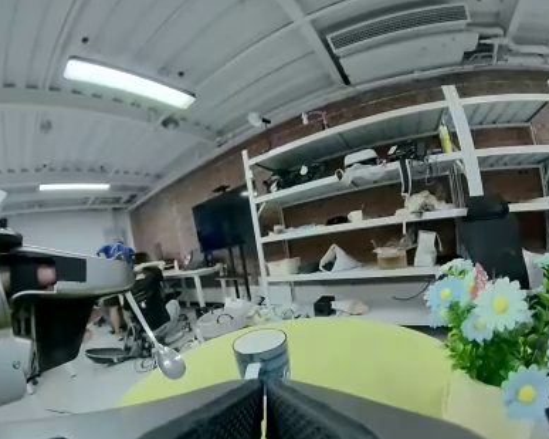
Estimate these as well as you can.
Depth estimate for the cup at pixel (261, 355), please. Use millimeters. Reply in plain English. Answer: In this image, the depth of the cup at pixel (261, 355) is roughly 252 mm.
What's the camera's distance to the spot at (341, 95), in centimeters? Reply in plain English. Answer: Seen from the camera, the spot at (341, 95) lies at a depth of 273.1 cm.
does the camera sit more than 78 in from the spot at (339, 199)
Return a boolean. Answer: True
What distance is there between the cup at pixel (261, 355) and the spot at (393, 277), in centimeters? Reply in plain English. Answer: The cup at pixel (261, 355) and the spot at (393, 277) sit about 252.6 cm from each other.
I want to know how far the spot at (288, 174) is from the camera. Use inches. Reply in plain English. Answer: Along the camera's viewing axis, the spot at (288, 174) is 97.3 in out.
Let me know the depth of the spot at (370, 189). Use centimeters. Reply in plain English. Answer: The spot at (370, 189) has a depth from the camera of 253.2 cm.
